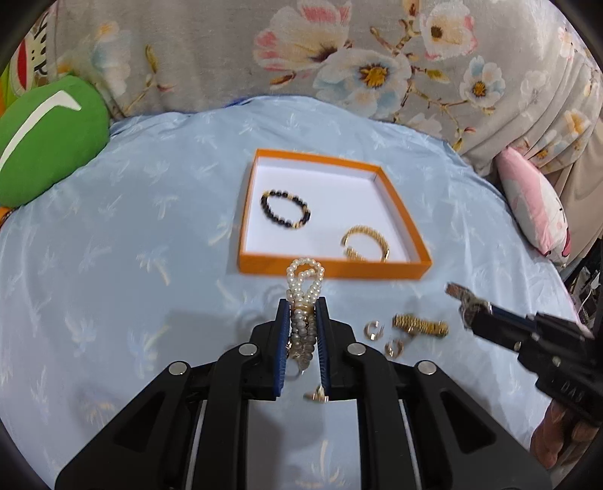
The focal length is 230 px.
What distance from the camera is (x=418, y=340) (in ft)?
0.647

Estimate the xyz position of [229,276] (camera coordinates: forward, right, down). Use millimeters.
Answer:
(210, -68, 30)

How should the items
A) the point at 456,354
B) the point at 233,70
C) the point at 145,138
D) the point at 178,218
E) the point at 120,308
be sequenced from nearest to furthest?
the point at 120,308 → the point at 456,354 → the point at 178,218 → the point at 145,138 → the point at 233,70

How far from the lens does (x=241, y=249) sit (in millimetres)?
196

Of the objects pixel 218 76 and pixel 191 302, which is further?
pixel 218 76

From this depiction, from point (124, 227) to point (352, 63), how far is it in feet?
1.643

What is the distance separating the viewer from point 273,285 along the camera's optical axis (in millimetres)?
213

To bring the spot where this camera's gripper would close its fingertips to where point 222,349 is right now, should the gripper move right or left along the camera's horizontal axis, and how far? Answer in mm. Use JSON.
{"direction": "left", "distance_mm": 63}

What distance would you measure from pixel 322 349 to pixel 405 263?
0.175 metres

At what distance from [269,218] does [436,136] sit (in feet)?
1.861

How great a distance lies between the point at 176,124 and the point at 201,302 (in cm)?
38.1

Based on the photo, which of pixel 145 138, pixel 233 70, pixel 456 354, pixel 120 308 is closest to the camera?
pixel 120 308

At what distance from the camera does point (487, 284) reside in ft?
0.888

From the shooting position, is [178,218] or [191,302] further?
[178,218]

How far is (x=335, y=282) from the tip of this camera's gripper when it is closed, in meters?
0.105

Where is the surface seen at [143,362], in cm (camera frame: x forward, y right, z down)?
(13.6, -12.7, 9.4)

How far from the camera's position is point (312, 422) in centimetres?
13.6

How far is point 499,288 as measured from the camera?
0.883ft

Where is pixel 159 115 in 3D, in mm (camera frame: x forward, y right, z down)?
(370, -303, -276)

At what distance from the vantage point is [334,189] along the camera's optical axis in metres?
0.339

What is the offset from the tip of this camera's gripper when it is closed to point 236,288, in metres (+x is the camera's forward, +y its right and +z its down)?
(0.073, -0.059, 0.005)

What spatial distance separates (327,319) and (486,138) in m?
0.739

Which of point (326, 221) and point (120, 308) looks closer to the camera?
point (120, 308)

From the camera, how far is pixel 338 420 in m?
0.139

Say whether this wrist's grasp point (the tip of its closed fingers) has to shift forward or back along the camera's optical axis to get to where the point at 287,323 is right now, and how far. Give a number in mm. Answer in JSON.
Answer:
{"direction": "back", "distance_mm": 24}

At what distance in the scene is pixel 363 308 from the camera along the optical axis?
21.4 centimetres

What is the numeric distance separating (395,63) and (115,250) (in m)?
0.592
